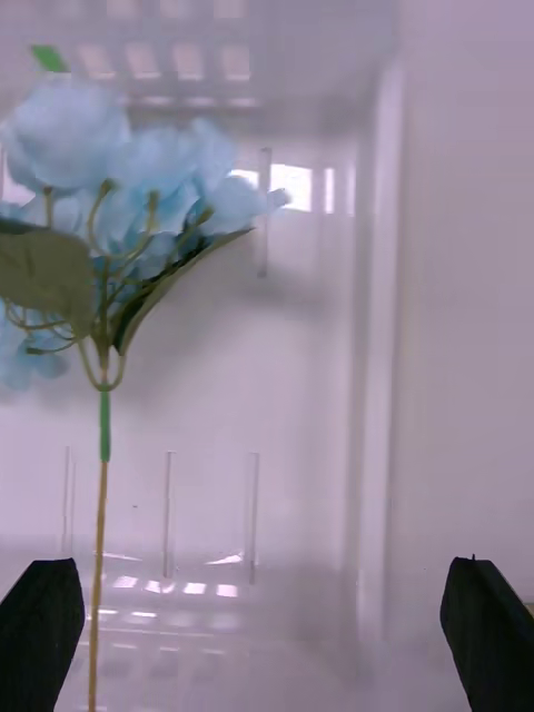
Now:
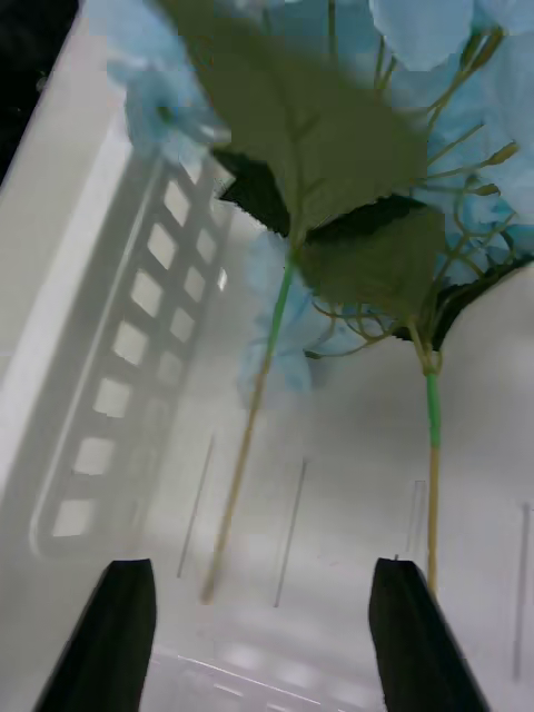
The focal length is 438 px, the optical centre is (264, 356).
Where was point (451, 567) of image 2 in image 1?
[206, 517]
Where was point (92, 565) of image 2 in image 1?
out of view
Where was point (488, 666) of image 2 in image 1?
[238, 580]
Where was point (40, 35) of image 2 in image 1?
out of view
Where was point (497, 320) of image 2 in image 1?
[234, 295]
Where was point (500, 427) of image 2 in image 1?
[239, 396]
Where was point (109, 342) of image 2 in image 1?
out of view
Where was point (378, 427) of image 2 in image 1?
[137, 411]
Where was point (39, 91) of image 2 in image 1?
out of view
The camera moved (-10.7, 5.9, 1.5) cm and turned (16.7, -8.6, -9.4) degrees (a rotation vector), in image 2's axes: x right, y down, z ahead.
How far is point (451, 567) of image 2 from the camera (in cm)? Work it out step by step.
Match in image 1: (206, 517)
Lens distortion: small
Without the rotation = (206, 517) rotated by (-16.7, 8.6, 9.4) degrees = (227, 671)
Disparity in x = 227 - 451 = -224 px
Pixels from centre = 227 - 264 = -37 px
Depth = (focal length * move right - pixels from centre * move ahead) / disparity = (438 * (-10.7) - (-37) * 1.5) / (-224) = (-4686.6 - (-55.5)) / (-224) = -4631.1 / (-224) = 20.7 cm
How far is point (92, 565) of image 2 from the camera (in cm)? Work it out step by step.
Match in image 1: out of view, so can't triangulate
Depth by eye: about 19.9 cm
